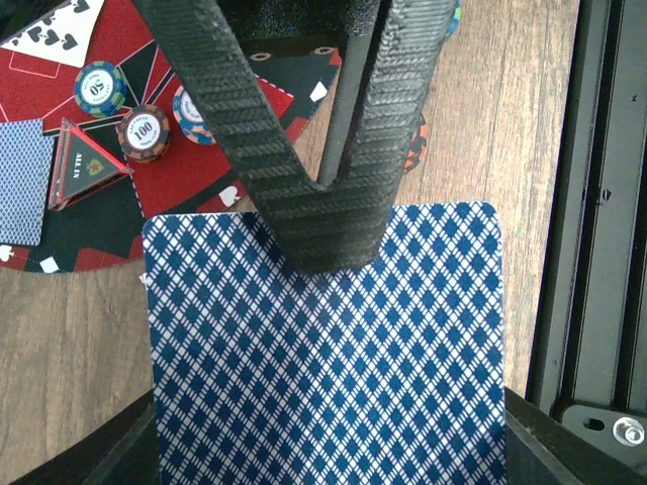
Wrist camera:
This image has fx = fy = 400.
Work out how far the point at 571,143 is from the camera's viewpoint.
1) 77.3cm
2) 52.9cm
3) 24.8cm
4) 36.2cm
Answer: 3
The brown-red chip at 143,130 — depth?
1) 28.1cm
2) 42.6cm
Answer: 1
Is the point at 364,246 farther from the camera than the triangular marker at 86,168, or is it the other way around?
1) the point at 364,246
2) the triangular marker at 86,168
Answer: 2
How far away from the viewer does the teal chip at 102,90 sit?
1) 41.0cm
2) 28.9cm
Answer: 2
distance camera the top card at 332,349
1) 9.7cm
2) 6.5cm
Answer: 2
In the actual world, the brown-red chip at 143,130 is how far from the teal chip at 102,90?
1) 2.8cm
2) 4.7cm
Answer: 2
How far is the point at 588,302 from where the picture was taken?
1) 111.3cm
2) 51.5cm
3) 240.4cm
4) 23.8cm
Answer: 4
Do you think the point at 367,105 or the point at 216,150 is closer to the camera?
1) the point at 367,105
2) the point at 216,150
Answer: 1
